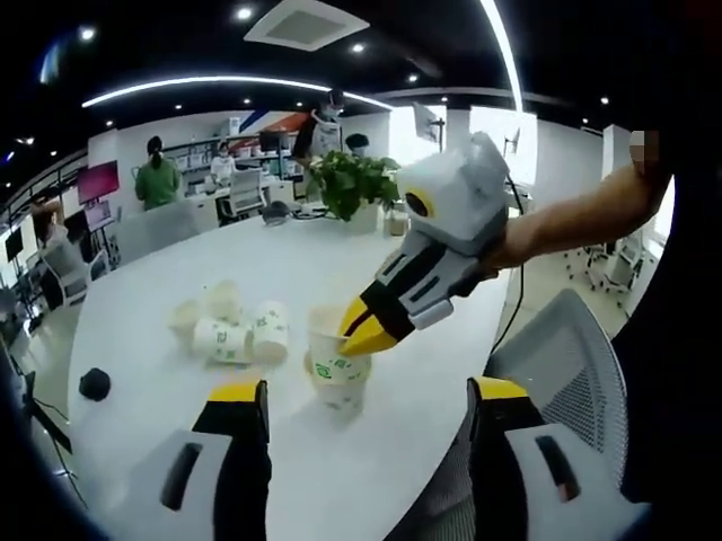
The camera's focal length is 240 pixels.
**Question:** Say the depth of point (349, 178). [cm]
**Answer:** 75.6

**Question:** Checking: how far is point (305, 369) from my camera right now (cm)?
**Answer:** 31.9

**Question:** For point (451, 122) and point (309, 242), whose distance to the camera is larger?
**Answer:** point (451, 122)

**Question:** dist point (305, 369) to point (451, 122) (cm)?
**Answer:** 633.5

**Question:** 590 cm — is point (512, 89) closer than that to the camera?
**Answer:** yep

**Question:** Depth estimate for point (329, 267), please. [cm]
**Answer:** 62.8

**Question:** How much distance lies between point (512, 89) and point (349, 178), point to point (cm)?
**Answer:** 424.2

